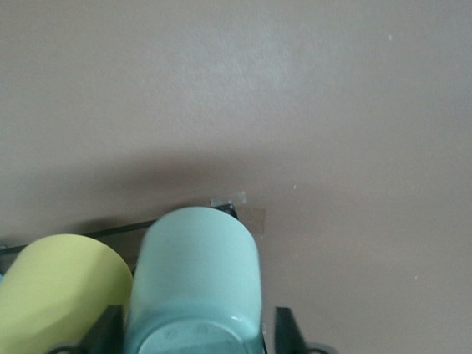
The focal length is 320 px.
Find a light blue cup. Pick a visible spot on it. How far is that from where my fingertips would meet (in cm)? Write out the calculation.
Where the fingertips would meet: pixel (201, 320), depth ≈ 16.4 cm
Light blue cup: pixel (193, 343), depth ≈ 13.1 cm
Forward = object depth - fingertip depth = 13.1 - 16.4 = -3.3 cm
Right of the fingertips ≈ -0.1 cm
Down from the fingertips ≈ -0.3 cm
Distance = sqrt(forward^2 + right^2 + down^2) = sqrt((-3.3)^2 + (-0.1)^2 + (-0.3)^2) = 3.3 cm
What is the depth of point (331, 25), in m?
0.249
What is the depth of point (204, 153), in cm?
26.8
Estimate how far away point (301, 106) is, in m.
0.263
